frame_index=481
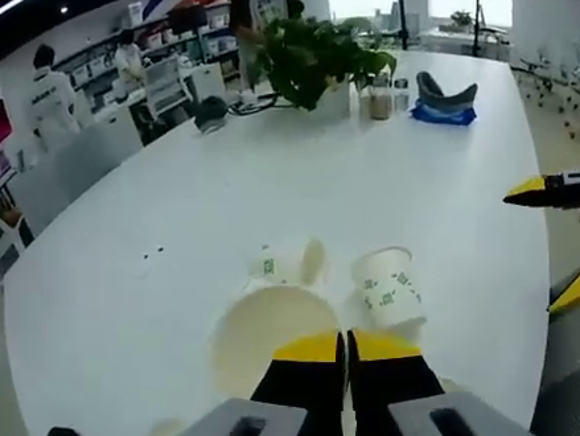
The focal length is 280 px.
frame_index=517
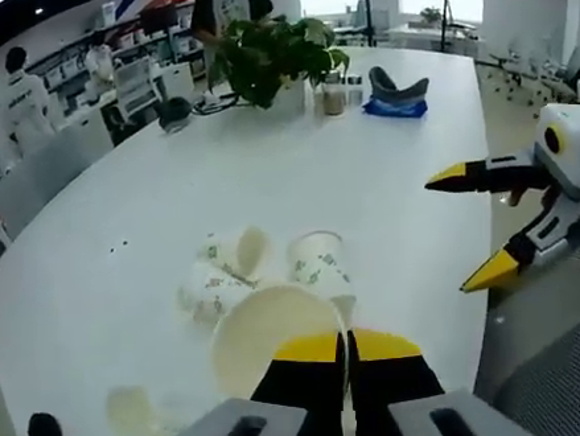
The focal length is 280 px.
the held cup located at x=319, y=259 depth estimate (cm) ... 30.8
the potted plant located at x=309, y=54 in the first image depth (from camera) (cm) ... 57.7
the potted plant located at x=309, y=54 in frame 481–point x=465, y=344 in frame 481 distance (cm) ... 64.2
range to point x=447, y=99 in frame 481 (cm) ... 57.7
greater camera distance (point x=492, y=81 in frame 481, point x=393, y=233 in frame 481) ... point x=492, y=81 in frame 481
